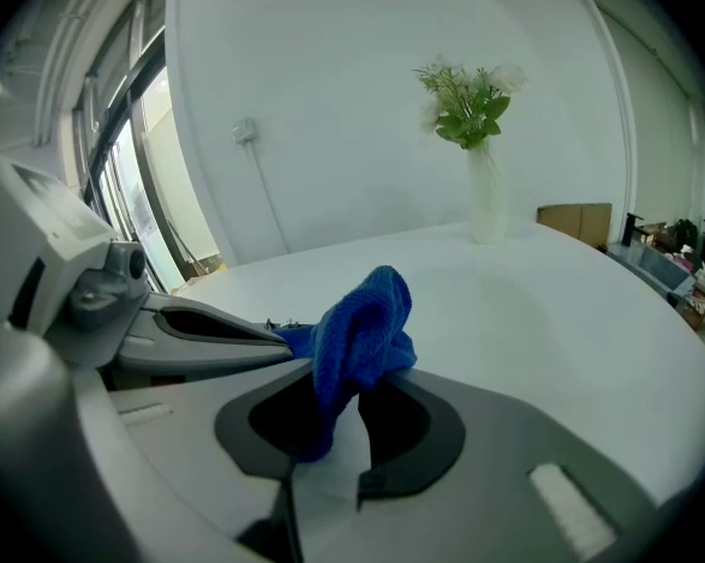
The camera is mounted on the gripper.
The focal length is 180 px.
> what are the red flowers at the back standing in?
The flowers are white with green leaves, not red, and they're in a tall white vase.
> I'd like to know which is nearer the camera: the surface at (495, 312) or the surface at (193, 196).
The surface at (495, 312)
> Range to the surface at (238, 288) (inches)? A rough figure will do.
16 inches
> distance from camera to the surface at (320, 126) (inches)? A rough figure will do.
19 inches
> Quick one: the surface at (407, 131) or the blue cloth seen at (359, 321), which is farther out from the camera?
The surface at (407, 131)
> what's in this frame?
A wrist-camera view of a robot gripper with a blue cloth over a white table, with a second gripper at the left and a white vase of flowers near the wall.
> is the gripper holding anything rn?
Yes, it has a bunched-up blue cloth between its jaws.
